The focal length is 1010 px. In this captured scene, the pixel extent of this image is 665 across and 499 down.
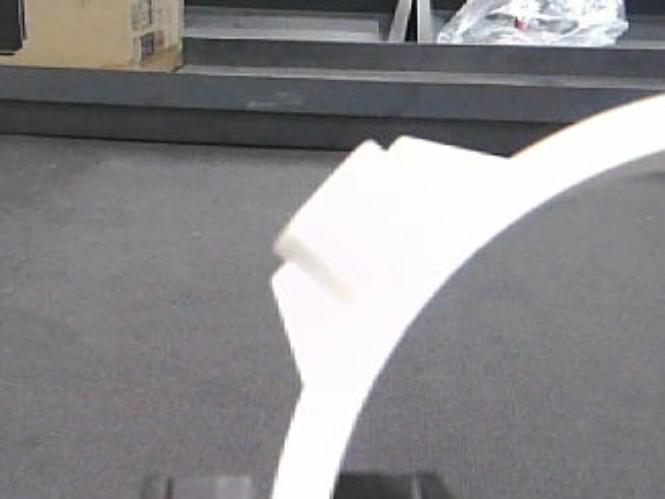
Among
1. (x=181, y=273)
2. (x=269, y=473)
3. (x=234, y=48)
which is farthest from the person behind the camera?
(x=234, y=48)

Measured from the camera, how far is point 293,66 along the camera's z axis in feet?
4.327

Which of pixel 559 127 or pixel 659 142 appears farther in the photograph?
pixel 559 127

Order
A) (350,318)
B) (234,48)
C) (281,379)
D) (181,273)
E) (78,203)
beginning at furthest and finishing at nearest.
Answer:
(234,48) → (78,203) → (181,273) → (281,379) → (350,318)

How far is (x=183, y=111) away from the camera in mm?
1057

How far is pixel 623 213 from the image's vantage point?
0.926 m

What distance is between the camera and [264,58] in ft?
4.327

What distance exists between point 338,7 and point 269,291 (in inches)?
41.74

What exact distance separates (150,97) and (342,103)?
0.656 ft

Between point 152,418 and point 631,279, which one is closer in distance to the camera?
point 152,418

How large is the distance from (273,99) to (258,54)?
0.296 m

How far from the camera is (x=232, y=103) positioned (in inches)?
41.23

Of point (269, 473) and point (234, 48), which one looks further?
point (234, 48)

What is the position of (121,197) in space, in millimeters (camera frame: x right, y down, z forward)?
(-199, -49, 948)

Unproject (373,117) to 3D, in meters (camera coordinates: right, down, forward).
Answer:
(0.041, -0.135, 1.042)

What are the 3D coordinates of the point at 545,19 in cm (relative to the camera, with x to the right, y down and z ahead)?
(33.4, -36.2, 162.7)

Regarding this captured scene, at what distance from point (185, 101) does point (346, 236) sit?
0.939 meters

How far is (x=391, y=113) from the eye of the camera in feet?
3.405

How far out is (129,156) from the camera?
1.040 meters

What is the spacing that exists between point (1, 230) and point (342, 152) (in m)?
0.354

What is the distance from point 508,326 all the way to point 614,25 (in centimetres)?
111.5

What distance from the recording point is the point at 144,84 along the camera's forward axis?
1.044 metres

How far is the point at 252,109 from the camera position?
1.048 meters
